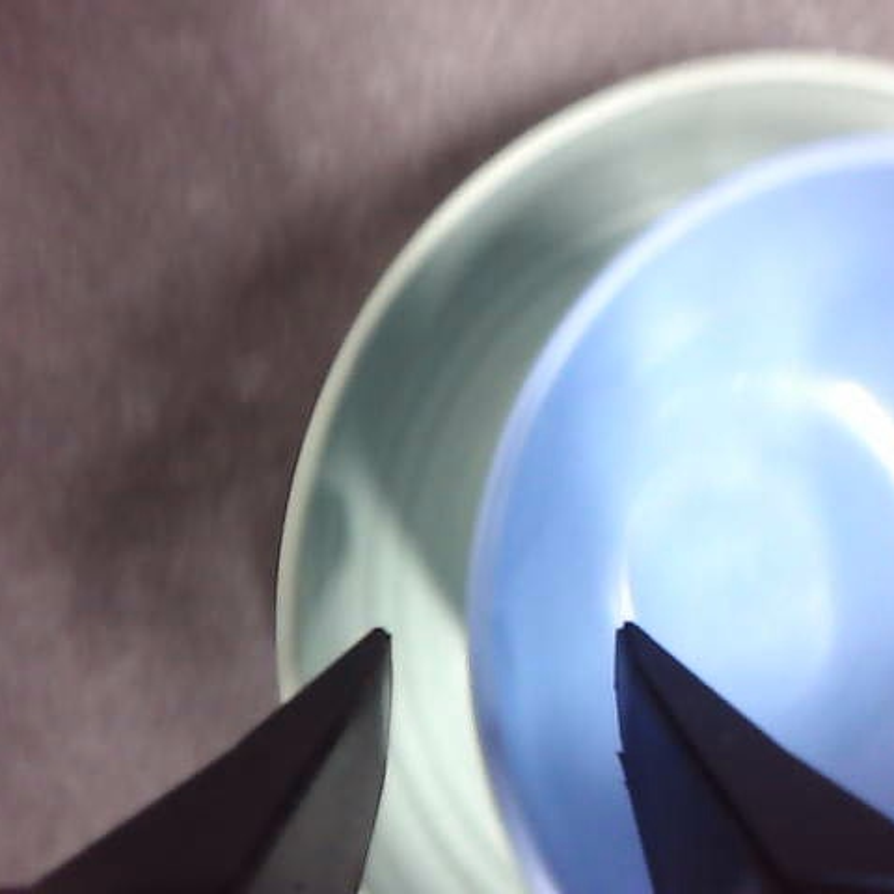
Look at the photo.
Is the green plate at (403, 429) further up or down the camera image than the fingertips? up
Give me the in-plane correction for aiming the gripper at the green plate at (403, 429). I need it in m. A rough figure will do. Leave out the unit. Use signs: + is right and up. -0.02, +0.02
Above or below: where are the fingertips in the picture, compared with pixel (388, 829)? above
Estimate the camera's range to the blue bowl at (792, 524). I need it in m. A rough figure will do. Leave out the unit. 0.17
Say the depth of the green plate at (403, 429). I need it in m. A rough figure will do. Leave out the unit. 0.15
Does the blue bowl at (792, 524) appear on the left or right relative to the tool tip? right
